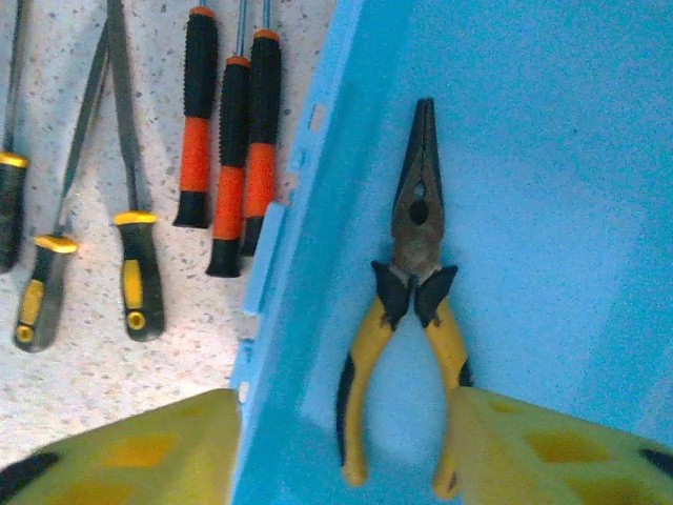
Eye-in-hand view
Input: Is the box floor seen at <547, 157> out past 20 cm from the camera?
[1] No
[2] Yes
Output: 1
